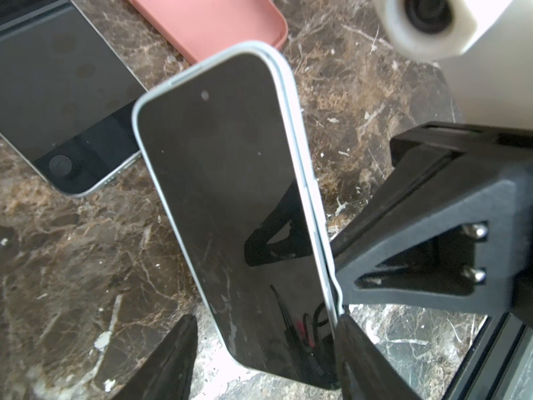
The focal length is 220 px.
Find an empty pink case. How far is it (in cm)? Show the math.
Pixel: (221, 24)
Edges: (159, 32), (287, 32)
Span in pixels = 287 - 159 = 128 px
Actual span ≈ 9.0 cm
Depth = focal length * actual span / span in pixels = 220 * 9.0 / 128 = 15.5 cm
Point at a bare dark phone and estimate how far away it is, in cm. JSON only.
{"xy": [41, 93], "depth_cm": 11.9}
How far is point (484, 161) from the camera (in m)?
0.08
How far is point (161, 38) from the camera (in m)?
0.15
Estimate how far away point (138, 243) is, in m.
0.13
